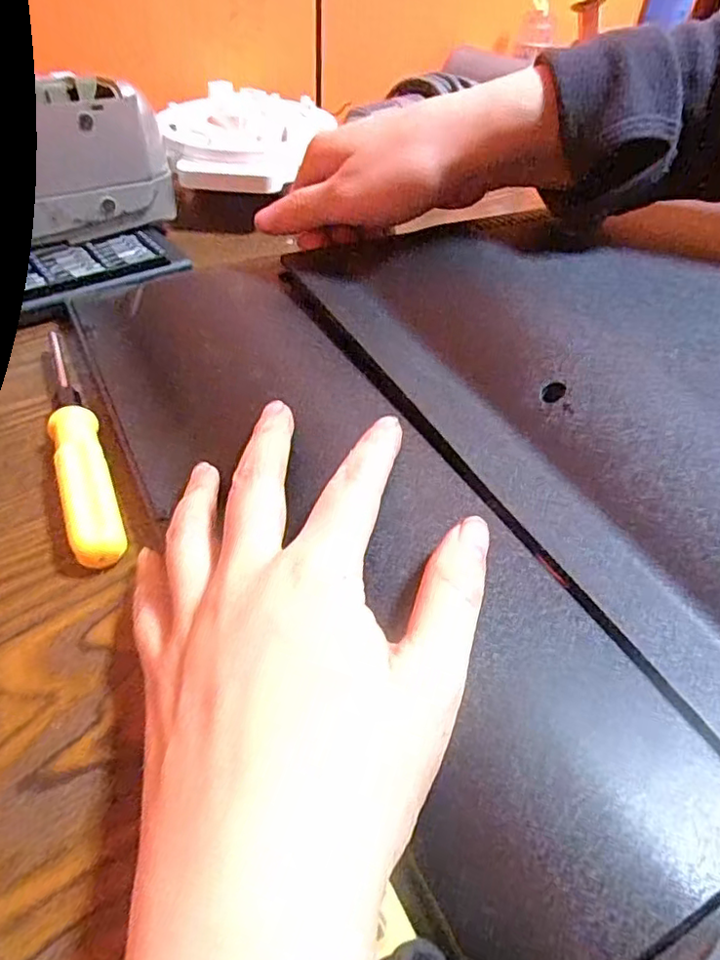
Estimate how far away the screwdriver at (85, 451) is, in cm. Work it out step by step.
Edge pixels: (49, 332), (107, 569)
True span across the line of sight ≈ 10.5 cm
Span in the image = √((107 − 49)² + (569 − 332)²) = 244 px
Focal length ≈ 600 px
Distance from the camera = focal length × true span / span in the image = 600 × 10.5 / 244 = 25.8 cm
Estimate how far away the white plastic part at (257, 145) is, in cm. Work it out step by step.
Edge pixels: (157, 113), (336, 127)
True span across the line of sight ≈ 13.8 cm
Span in the image = √((336 − 157)² + (127 − 113)²) = 180 px
Distance from the camera = focal length × true span / span in the image = 600 × 13.8 / 180 = 46.0 cm
